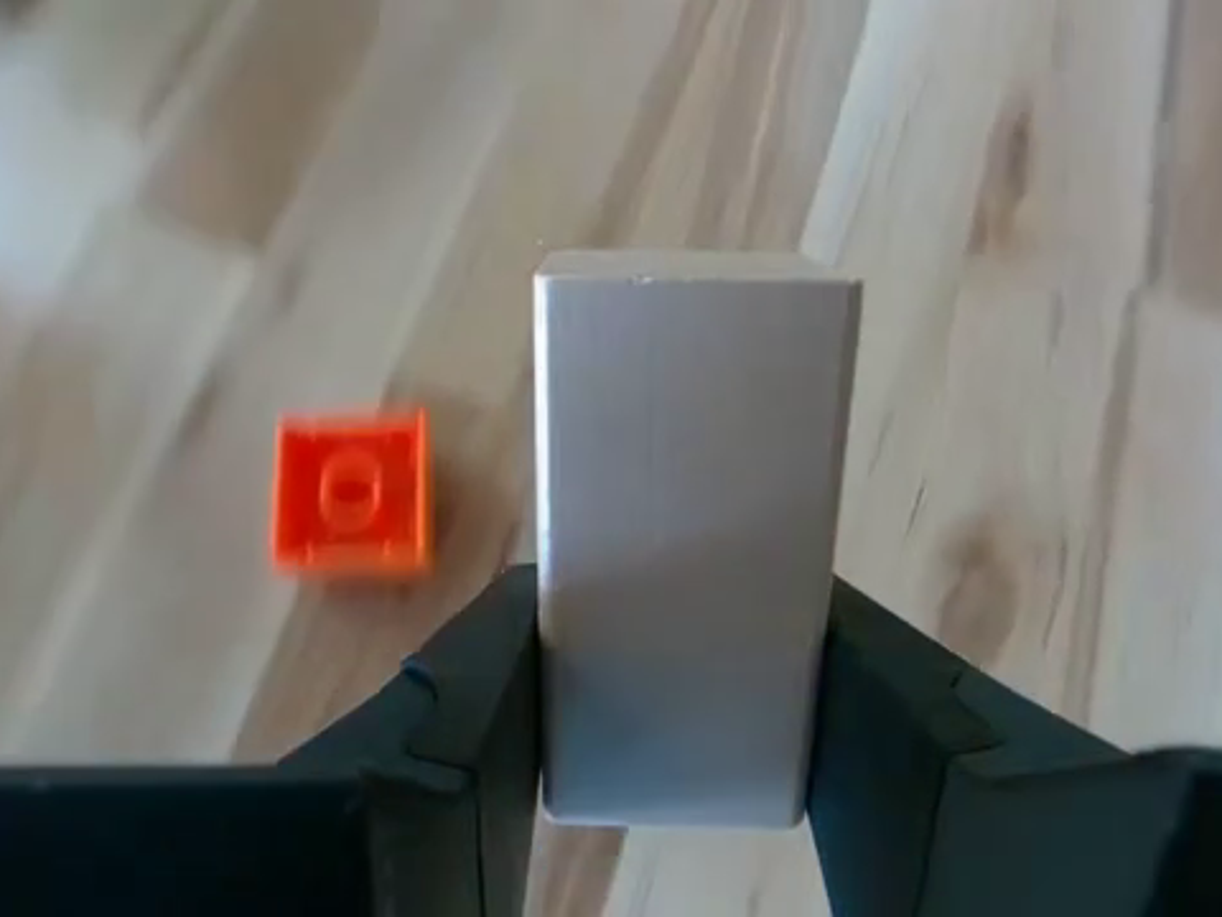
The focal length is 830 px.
Starting at the camera, which would the arm touch after the shorter straight move, the plain tan wood block located at (698,520) or the red-orange block located at (352,490)?
Options: the plain tan wood block | the red-orange block
the plain tan wood block

When shrinking the frame from the left edge only, which survives the crop longest, the plain tan wood block located at (698,520) or the red-orange block located at (352,490)?
Options: the red-orange block | the plain tan wood block
the plain tan wood block

Suppose the red-orange block located at (352,490) moved straight down the image without any sideways drift. Would it end up in the left half of the frame?
Options: yes | no
yes

